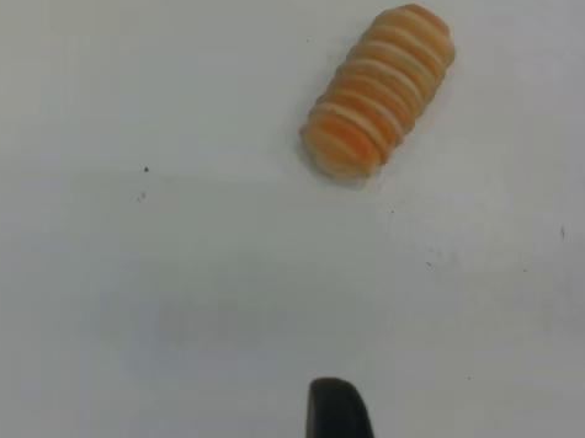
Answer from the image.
Would you mind estimating how wide the bread is in inches? Maybe 2.4 inches.
What is the depth value of the bread in inches? The bread sits about 19.6 inches away.
